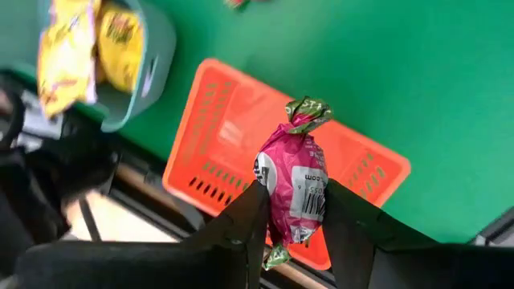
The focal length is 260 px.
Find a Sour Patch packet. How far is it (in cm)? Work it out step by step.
Position in the image: (290, 168)
Opposite edges: (259, 181), (325, 185)
Apparent span = √((325 - 259)² + (185 - 181)²) = 66 px
Real span ≈ 2.4 cm
Depth = focal length × real span / apparent span = 260 × 2.4 / 66 = 9.5 cm
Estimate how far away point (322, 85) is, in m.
0.217
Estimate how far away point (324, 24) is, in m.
0.200
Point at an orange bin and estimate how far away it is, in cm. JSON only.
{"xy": [234, 112], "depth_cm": 24.0}
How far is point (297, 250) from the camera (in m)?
0.217
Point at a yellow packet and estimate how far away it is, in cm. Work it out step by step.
Position in the image: (67, 40)
Opposite edges: (65, 19), (66, 107)
Apparent span = √((66 - 65)² + (107 - 19)²) = 88 px
Real span ≈ 7.3 cm
Depth = focal length × real span / apparent span = 260 × 7.3 / 88 = 21.6 cm
